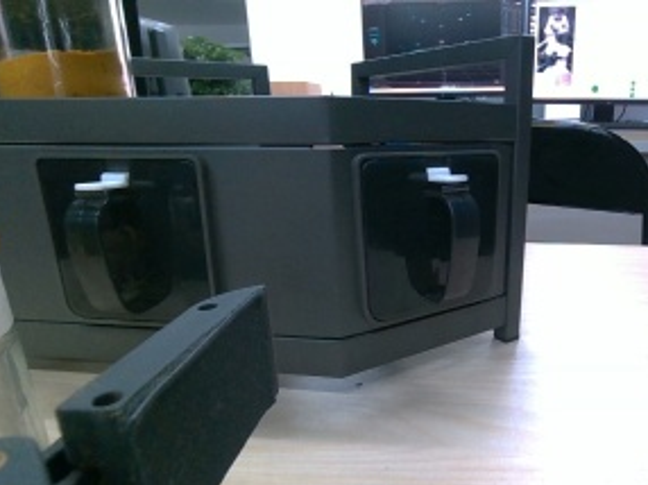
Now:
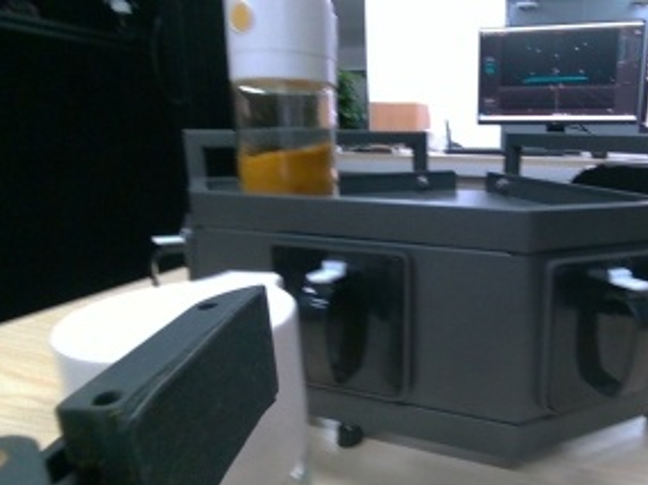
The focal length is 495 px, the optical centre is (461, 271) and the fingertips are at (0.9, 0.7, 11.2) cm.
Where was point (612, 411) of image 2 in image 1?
[450, 324]
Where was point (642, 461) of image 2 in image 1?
[484, 371]
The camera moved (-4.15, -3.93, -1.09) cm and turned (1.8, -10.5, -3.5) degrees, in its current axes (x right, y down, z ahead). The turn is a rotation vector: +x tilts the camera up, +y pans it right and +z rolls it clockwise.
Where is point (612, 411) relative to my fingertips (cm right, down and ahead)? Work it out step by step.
Same point in image 1: (450, 324)
Lens distortion: small
Without the rotation = (450, 324) rotated by (-1.8, 10.5, 3.5) degrees = (538, 343)
Parallax in x = 538 - 612 = -74 px
Pixels from centre = 538 - 461 = 77 px
Depth = (focal length · move right - pixels from centre · move ahead) / parallax = (495 · (-4.15) - 77 · (-1.09)) / (-74) = (-2054.25 - (-83.93)) / (-74) = -1970.32 / (-74) = 26.6 cm
Right of the camera = (x - centre x) · depth / focal length = (612 - 461) · 26.6 / 495 = 8.1 cm
Down from the camera = (y - centre y) · depth / focal length = (411 - 271) · 26.6 / 495 = 7.5 cm
Offset = (right, down, depth) - fingertips = (8.1, 7.5, 26.6) - (0.9, 0.7, 11.2) = (7.2, 6.8, 15.4) cm
Would closing now pinch that exact spot? no
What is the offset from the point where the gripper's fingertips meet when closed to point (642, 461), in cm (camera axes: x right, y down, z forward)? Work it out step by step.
Same point in image 1: (484, 371)
Lens distortion: small
Without the rotation = (484, 371) rotated by (-1.8, 10.5, 3.5) degrees = (570, 394)
Parallax in x = 570 - 642 = -72 px
Pixels from centre = 570 - 461 = 109 px
Depth = (focal length · move right - pixels from centre · move ahead) / parallax = (495 · (-4.15) - 109 · (-1.09)) / (-72) = (-2054.25 - (-118.81)) / (-72) = -1935.44 / (-72) = 26.9 cm
Right of the camera = (x - centre x) · depth / focal length = (642 - 461) · 26.9 / 495 = 9.8 cm
Down from the camera = (y - centre y) · depth / focal length = (461 - 271) · 26.9 / 495 = 10.3 cm
Offset = (right, down, depth) - fingertips = (9.8, 10.3, 26.9) - (0.9, 0.7, 11.2) = (8.9, 9.6, 15.7) cm
Would closing now pinch that exact spot? no
